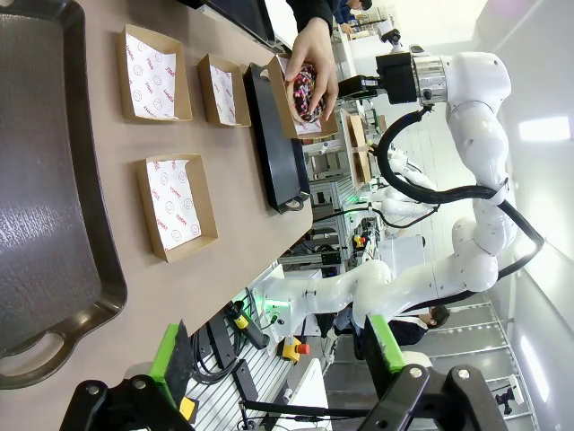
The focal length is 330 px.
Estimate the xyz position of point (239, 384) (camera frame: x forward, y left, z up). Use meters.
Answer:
(0.809, 0.132, -0.455)

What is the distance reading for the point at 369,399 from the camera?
10.486 feet

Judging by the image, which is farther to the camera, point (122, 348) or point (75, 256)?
point (122, 348)

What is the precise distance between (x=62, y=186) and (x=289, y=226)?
0.664 m

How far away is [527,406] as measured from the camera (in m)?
2.220

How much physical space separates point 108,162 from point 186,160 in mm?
161

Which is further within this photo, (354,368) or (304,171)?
(354,368)

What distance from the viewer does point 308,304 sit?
0.982 metres

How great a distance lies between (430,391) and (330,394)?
3.871 metres

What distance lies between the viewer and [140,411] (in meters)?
0.076

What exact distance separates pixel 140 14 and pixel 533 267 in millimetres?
3733

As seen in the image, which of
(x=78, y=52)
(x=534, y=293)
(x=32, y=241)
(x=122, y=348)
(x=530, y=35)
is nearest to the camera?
(x=32, y=241)

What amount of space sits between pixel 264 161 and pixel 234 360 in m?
0.523

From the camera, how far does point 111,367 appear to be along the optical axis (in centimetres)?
32.3

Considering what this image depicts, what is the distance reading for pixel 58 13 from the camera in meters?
0.263

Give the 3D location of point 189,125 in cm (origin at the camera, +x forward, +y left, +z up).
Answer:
(53.3, 16.9, 16.4)

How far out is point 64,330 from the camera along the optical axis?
268mm

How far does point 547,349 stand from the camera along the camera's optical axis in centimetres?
227.0

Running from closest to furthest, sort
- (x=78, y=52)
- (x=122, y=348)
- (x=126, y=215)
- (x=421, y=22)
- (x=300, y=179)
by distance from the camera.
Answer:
(x=78, y=52)
(x=122, y=348)
(x=126, y=215)
(x=300, y=179)
(x=421, y=22)

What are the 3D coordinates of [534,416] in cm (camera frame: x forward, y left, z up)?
(206.7, -243.6, -193.8)

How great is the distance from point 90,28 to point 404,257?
2.702 metres

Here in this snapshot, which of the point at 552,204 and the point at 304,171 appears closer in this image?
the point at 304,171

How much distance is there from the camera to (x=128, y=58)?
0.394m
